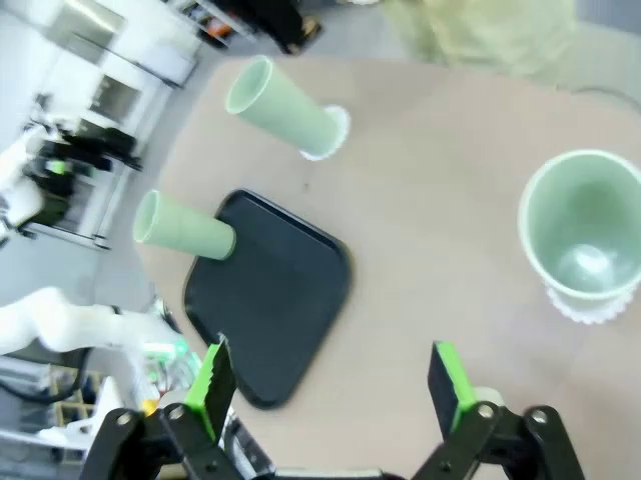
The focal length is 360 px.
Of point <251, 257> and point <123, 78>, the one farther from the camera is point <123, 78>.
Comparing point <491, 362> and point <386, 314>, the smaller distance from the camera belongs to point <491, 362>.
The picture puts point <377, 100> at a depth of 498 millimeters.
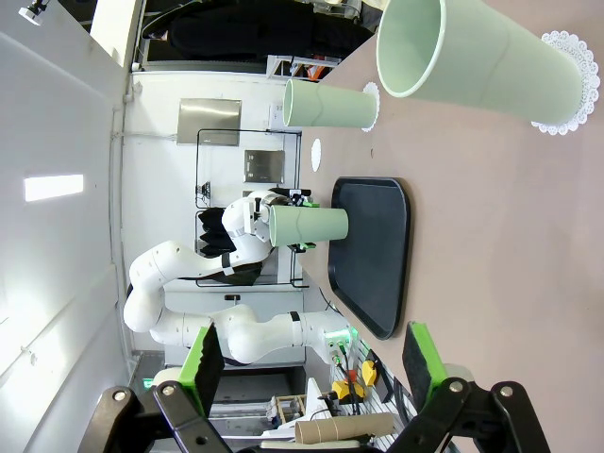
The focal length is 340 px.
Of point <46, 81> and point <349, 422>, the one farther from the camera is point <46, 81>.
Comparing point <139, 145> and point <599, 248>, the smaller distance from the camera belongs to point <599, 248>.
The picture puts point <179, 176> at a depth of 4060 millimeters.
